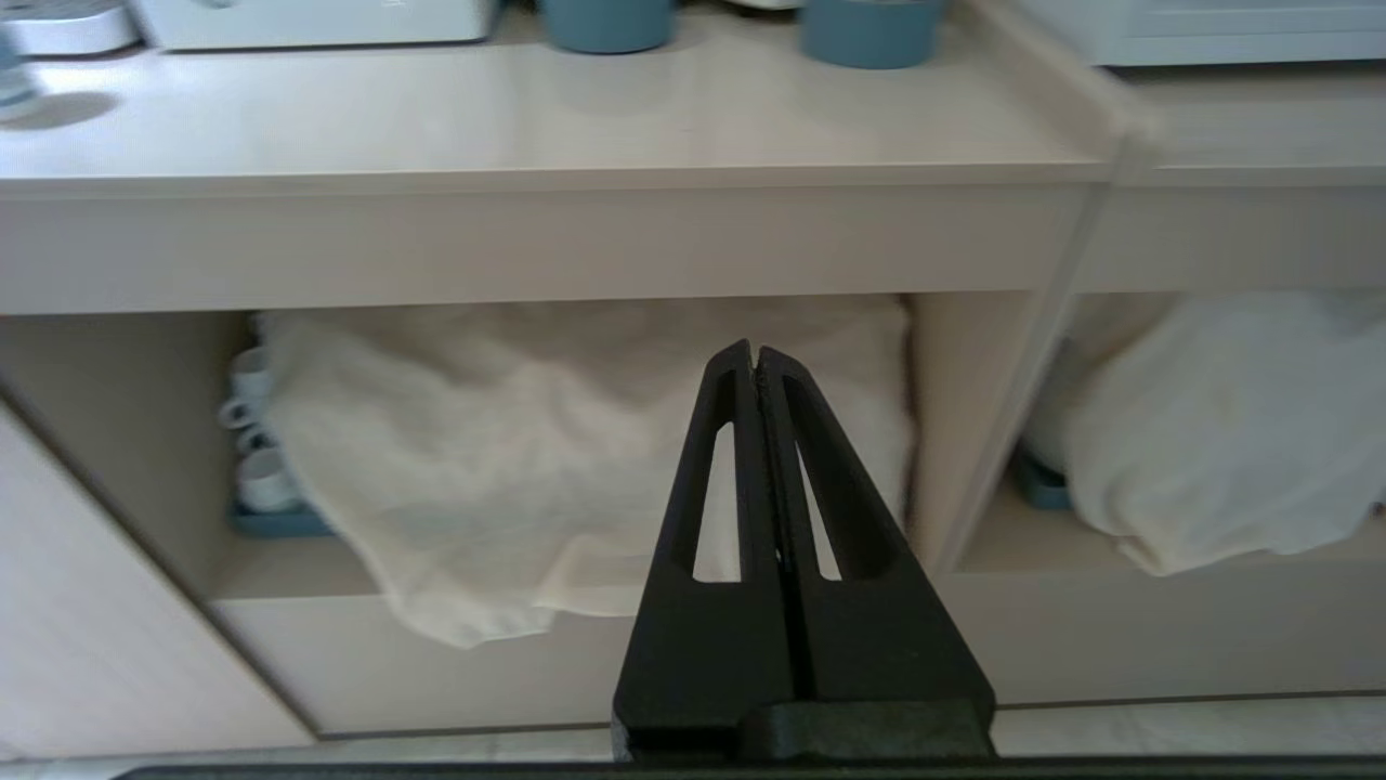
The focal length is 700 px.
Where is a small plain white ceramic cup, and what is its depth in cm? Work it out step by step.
Pixel: (266, 491)
Endpoints: (250, 455), (277, 512)
Apparent size = sqrt((277 - 250)^2 + (512 - 455)^2) = 63 px
Actual size ≈ 7.2 cm
Distance from the camera = focal length * actual size / apparent size = 700 * 7.2 / 63 = 80.0 cm
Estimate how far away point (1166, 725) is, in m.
1.060
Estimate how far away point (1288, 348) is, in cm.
70.8
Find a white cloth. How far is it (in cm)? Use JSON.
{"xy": [479, 420], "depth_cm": 73.7}
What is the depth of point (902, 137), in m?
0.478
